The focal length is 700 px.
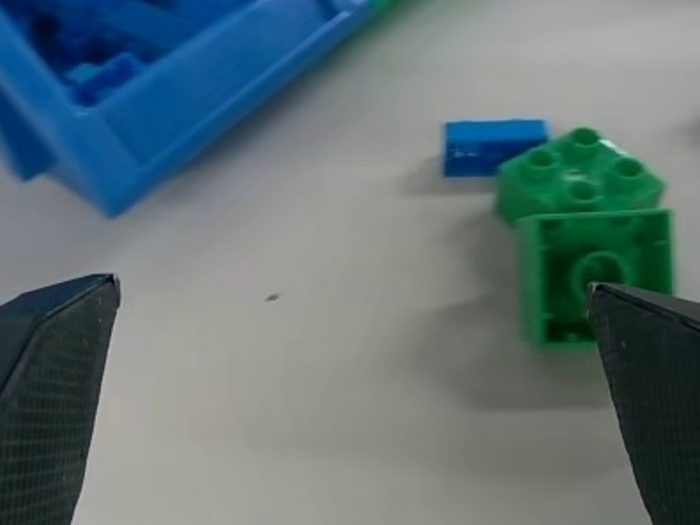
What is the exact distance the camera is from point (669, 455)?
0.275 feet

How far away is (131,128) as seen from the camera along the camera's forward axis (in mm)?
188

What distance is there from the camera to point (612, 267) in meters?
0.170

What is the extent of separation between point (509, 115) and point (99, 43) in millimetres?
163

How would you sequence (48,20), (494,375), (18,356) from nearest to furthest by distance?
1. (18,356)
2. (494,375)
3. (48,20)

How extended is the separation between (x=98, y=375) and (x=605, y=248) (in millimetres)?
125

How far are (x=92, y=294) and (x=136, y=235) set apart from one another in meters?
0.124

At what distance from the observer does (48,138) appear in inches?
7.06

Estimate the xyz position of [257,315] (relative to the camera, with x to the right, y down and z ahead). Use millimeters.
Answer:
(-25, 14, 186)

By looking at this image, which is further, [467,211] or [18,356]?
[467,211]

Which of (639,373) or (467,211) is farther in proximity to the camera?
(467,211)

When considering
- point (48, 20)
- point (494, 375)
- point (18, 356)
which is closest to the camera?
point (18, 356)

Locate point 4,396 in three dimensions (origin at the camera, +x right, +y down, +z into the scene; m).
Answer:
(-0.033, 0.013, 0.064)

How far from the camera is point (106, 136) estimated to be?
0.603 ft

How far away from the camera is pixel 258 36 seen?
21.7cm

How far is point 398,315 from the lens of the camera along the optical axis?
0.604ft

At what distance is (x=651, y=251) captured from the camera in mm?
169

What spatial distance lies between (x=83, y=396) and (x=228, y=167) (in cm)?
15.2

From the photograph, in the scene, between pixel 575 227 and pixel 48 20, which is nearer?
pixel 575 227

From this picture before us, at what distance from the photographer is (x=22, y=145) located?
210mm

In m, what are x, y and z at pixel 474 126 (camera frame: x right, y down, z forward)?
(0.038, -0.042, 0.220)

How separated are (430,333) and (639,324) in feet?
0.293

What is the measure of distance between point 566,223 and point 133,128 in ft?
0.381
